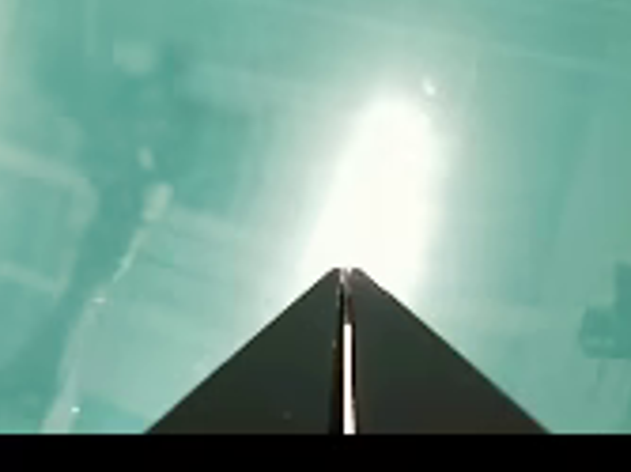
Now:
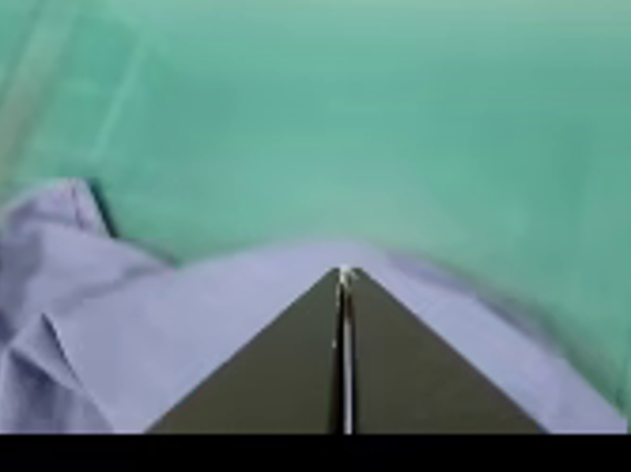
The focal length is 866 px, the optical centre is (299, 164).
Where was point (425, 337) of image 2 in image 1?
on the gripper
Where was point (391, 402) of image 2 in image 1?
on the gripper
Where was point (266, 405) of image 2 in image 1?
on the gripper
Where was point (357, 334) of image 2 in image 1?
on the gripper
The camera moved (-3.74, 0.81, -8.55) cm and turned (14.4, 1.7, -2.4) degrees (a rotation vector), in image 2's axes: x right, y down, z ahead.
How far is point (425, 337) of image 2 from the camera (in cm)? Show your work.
In image 1: it moves with the camera, so can't triangulate
Depth by eye ≈ 13.2 cm
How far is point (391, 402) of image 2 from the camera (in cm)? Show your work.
In image 1: it moves with the camera, so can't triangulate
Depth by eye ≈ 11.2 cm
